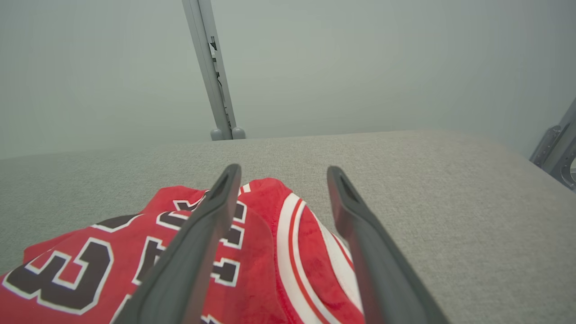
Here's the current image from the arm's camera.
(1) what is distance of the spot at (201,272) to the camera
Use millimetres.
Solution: 65
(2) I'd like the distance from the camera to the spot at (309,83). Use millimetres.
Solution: 619
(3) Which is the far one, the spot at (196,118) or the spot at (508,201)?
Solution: spot at (196,118)
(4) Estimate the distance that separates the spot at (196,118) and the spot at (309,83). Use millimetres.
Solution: 368
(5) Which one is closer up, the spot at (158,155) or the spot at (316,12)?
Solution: spot at (158,155)
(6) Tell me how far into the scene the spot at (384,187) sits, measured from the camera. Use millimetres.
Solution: 261
